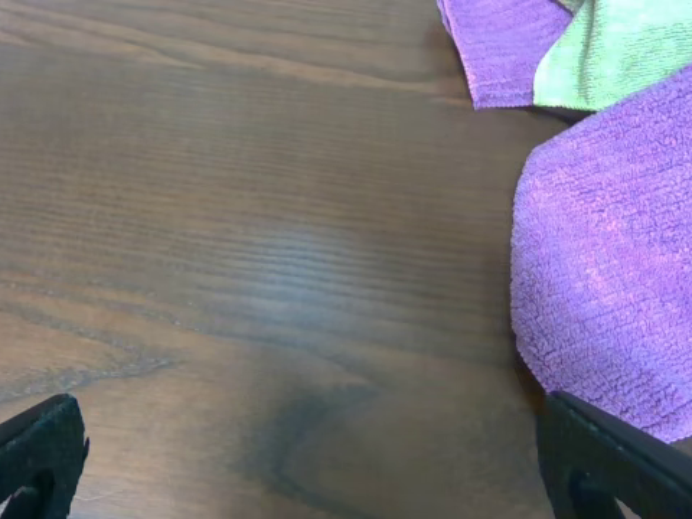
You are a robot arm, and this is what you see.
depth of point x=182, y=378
Somewhere near 7.2 inches.
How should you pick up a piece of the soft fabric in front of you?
Pinch a fold or edge of it between your fingers and lift it gently.
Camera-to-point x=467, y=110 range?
That's 11.3 inches.
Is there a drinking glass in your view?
No, there isn't.
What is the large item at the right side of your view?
It is a purple cloth with a fluffy, towel-like texture.
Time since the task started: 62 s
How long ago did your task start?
62 seconds ago.
